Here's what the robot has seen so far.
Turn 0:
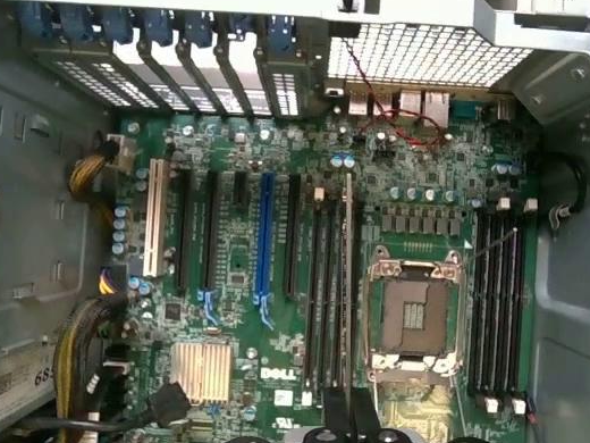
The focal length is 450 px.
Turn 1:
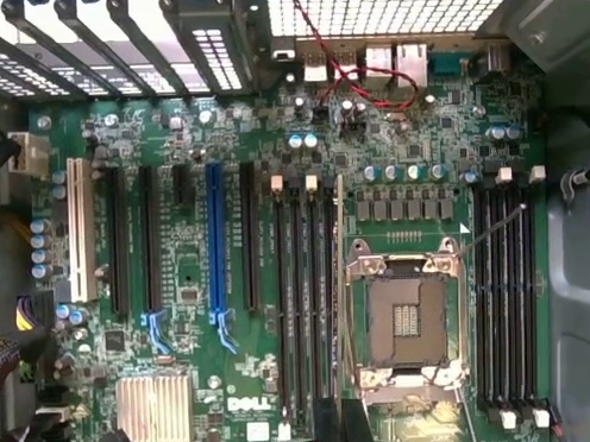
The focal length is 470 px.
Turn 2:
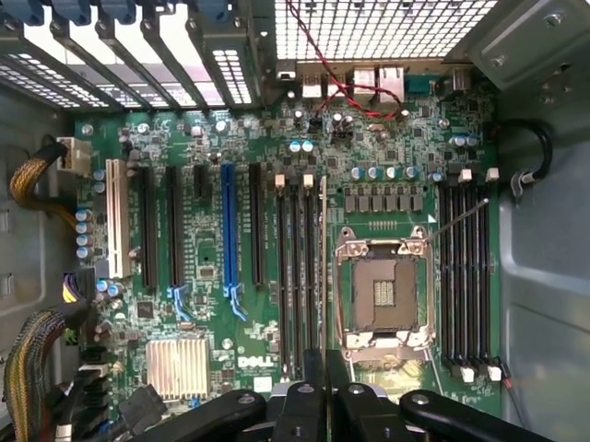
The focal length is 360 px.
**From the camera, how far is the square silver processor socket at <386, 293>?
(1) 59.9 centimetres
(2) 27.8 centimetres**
(2)

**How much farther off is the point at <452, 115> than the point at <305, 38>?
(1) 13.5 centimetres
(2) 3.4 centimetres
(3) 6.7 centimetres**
(3)

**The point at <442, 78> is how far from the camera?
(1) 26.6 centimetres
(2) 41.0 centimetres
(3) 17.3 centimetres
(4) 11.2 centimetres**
(1)

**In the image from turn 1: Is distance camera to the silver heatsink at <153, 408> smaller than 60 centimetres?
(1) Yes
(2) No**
(1)

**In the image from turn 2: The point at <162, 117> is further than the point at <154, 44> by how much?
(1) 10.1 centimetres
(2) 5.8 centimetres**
(1)

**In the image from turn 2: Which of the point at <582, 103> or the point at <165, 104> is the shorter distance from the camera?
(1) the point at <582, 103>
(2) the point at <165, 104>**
(1)

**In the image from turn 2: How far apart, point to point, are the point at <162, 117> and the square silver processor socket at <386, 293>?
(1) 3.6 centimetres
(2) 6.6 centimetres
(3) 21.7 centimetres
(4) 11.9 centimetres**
(3)

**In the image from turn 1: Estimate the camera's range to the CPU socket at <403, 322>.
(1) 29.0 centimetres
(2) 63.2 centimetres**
(1)

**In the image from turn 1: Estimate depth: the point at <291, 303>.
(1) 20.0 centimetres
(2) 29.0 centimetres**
(2)

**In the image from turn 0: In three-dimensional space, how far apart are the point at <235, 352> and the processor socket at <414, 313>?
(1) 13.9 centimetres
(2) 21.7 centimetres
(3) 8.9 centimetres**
(1)

